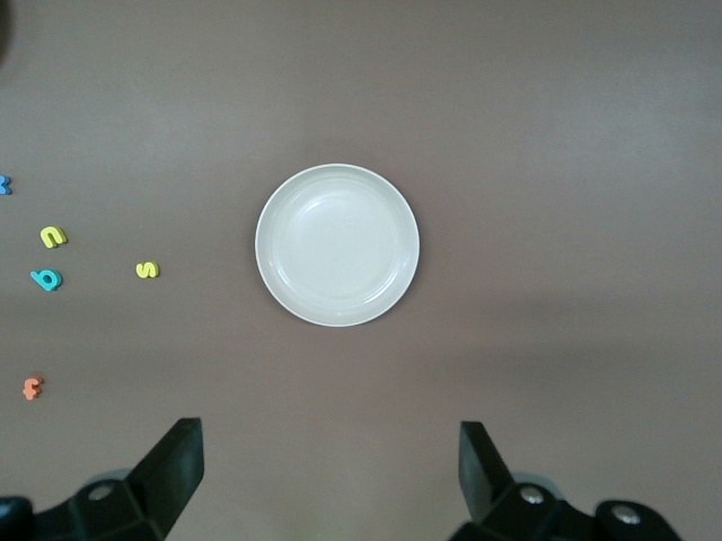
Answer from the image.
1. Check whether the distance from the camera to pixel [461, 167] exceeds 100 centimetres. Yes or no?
no
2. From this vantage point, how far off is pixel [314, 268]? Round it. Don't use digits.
fifty-five centimetres
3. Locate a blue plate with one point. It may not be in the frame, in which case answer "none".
none
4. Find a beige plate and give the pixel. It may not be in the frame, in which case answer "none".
[336, 245]
